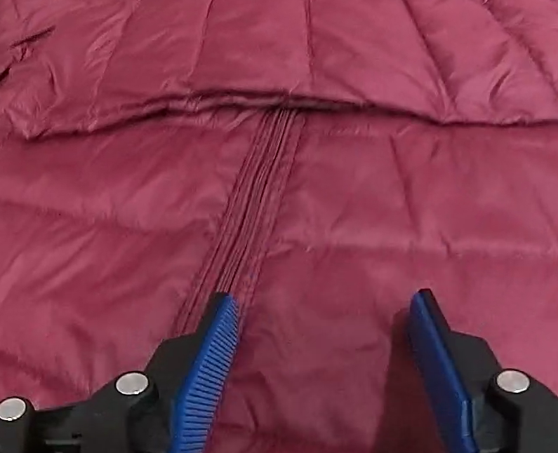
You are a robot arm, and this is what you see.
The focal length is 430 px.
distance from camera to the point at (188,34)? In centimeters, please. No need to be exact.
23 centimeters.
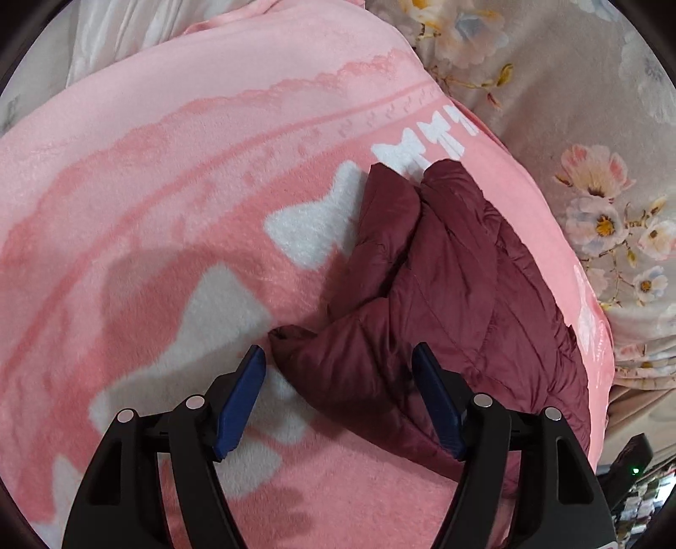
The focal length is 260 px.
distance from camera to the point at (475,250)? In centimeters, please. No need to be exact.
17 centimeters.
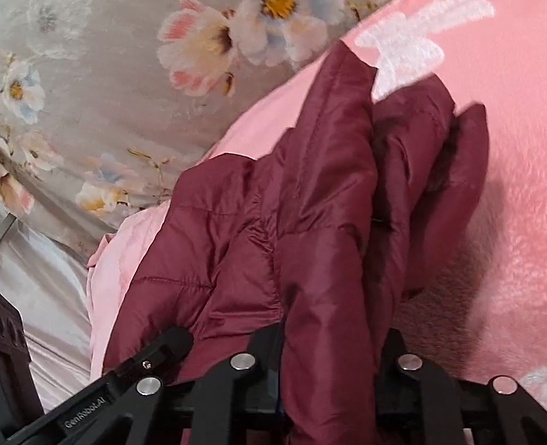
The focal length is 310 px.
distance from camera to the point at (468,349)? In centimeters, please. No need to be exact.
12 centimeters.
